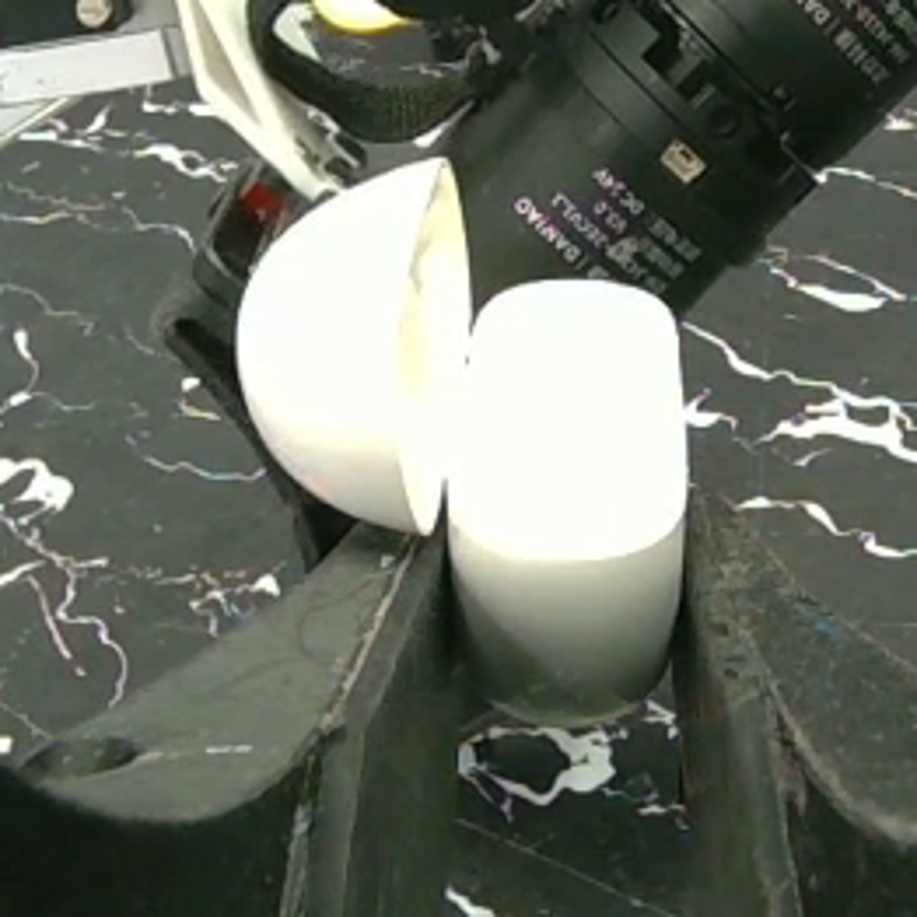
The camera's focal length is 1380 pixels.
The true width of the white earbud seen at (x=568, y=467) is 2.0 cm.
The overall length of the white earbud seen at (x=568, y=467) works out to 4.3 cm.
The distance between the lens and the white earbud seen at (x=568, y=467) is 11.8 cm.
